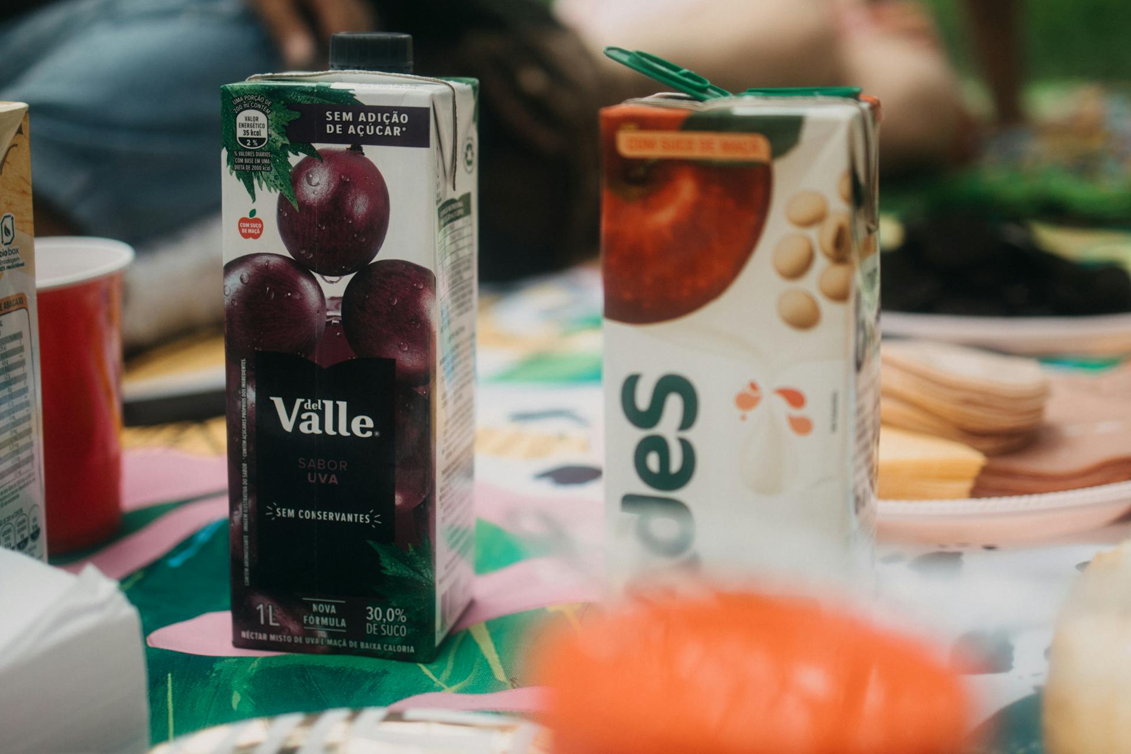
Depth estimate for the del valle juice carton near x=349, y=350, please. Use meters.
0.603 meters

From the camera's point of view, how much farther is the red plastic cup near x=80, y=386 than point x=833, y=247 (meters)?
0.164 meters

camera to the second juice carton near x=740, y=334 distance pls
Use meters.
0.557 meters

From the camera, how far is point x=274, y=512 (meters)?
0.620 meters

the depth at point x=78, y=178 (meters)?
0.950 meters

